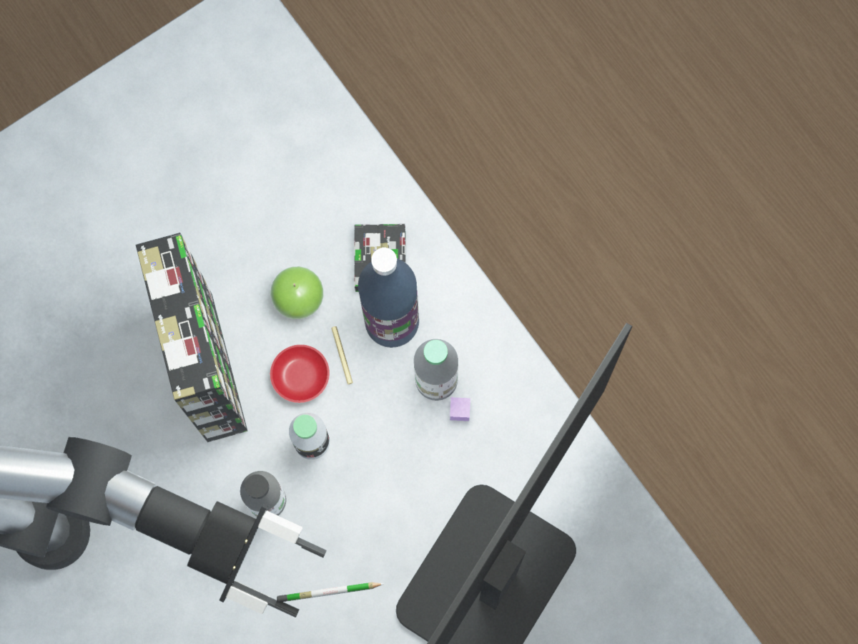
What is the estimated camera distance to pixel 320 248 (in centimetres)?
235.2

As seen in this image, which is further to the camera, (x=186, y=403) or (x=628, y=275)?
(x=628, y=275)

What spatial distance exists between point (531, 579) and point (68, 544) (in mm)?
617

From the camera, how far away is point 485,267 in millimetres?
3175

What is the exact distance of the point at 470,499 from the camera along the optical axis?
2.25 meters

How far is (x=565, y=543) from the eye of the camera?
7.336 feet

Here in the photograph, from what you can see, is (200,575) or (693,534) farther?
(693,534)

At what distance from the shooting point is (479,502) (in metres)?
2.25

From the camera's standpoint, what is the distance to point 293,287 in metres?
2.27

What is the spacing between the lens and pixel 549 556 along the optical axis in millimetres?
2232

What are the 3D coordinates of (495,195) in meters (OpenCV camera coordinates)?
(0.129, -0.243, 3.211)

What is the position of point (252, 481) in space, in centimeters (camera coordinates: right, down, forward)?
(-22.7, 20.5, 214.0)

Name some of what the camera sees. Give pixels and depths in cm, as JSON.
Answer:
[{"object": "box", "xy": [191, 338], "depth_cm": 202.3}]

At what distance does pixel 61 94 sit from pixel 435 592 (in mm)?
895

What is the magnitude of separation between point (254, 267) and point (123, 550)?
430 mm

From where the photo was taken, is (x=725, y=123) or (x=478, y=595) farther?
(x=725, y=123)

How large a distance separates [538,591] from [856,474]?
1065 millimetres

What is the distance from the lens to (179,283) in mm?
2040
